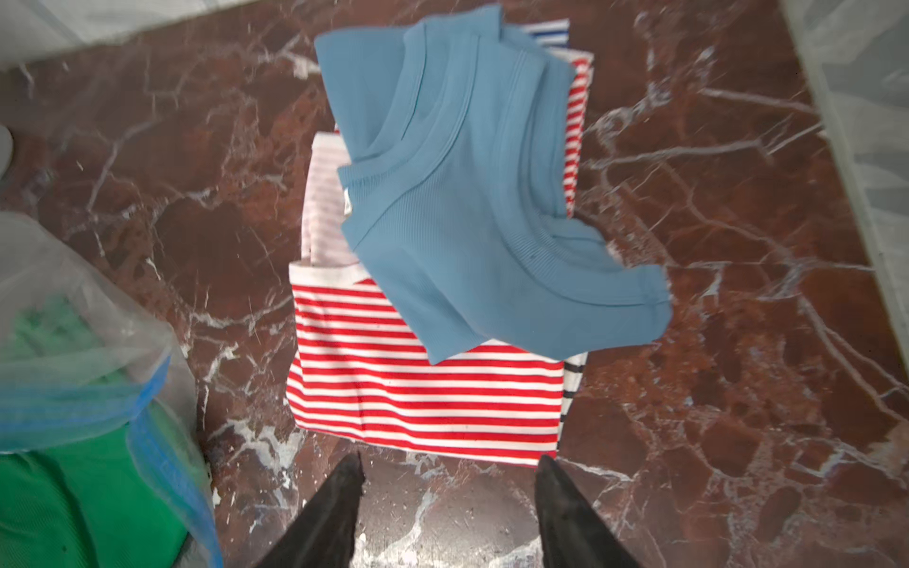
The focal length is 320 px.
### how far is the blue garment at (468, 245) away from the gripper tips
12.7 cm

